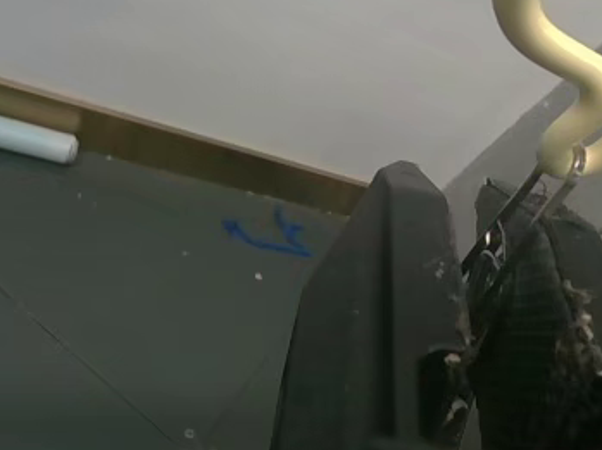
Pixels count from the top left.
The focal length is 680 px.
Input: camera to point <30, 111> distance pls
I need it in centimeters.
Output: 93.8
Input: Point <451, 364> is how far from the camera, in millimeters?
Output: 64
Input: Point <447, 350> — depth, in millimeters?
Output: 64
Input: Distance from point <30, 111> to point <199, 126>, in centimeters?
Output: 22.2
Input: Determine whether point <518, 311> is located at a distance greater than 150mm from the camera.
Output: no
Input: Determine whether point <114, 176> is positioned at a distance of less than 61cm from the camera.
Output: no
